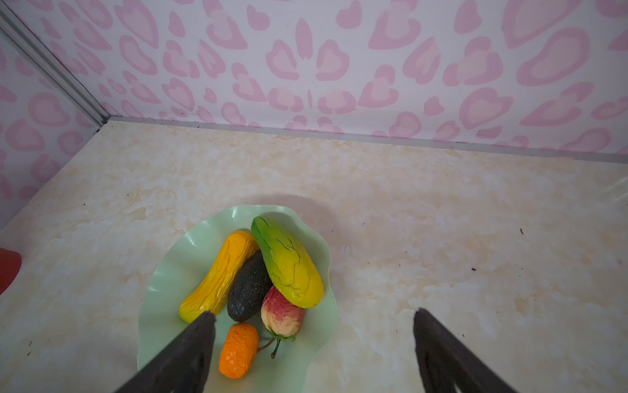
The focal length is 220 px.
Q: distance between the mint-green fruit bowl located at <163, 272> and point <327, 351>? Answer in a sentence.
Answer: A straight line from the mint-green fruit bowl located at <163, 272> to point <327, 351> would be 224mm long.
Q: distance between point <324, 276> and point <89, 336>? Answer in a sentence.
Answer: A straight line from point <324, 276> to point <89, 336> would be 342mm long.
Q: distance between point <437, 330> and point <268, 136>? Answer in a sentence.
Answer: A straight line from point <437, 330> to point <268, 136> would be 456mm long.
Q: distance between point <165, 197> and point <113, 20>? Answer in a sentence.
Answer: A straight line from point <165, 197> to point <113, 20> would be 316mm long.
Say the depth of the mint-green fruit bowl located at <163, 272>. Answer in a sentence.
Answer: The mint-green fruit bowl located at <163, 272> lies at roughly 277mm from the camera.
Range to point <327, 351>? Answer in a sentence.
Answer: The depth at point <327, 351> is 267mm.
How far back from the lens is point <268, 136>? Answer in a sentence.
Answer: Point <268, 136> lies at roughly 478mm from the camera.
